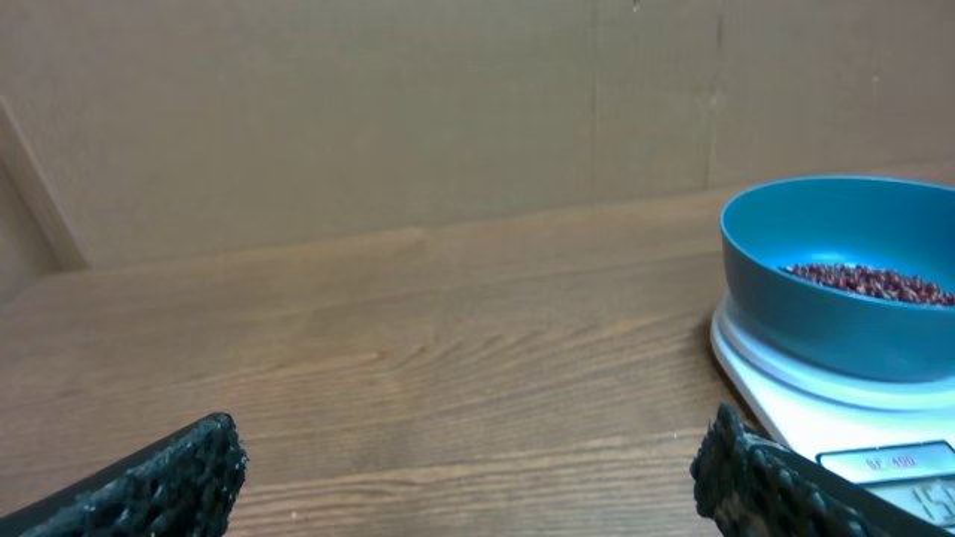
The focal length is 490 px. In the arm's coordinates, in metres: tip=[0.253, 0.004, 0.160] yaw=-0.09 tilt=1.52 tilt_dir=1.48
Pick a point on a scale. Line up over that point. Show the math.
Scale: pixel (790, 396)
Where the gripper would land: below the picture
Offset right in the picture ~ 0.171 m
Offset up in the picture ~ 0.147 m
Picture right, in the arm's axes = (cos(yaw), sin(yaw)) = (cos(-0.09), sin(-0.09)) = (0.996, -0.090)
Picture up, in the arm's axes = (-sin(yaw), cos(yaw)) = (0.090, 0.996)
Move = offset right * picture right + offset up * picture up = 0.171 * (0.996, -0.090) + 0.147 * (0.090, 0.996) = (0.184, 0.131) m
New position = tip + move = (0.253, 0.004) + (0.184, 0.131) = (0.437, 0.135) m
Distance to move = sqrt(0.184**2 + 0.131**2) = 0.226 m
Lined up before moving (within 0.02 m)? 0.226 >= 0.02, so no
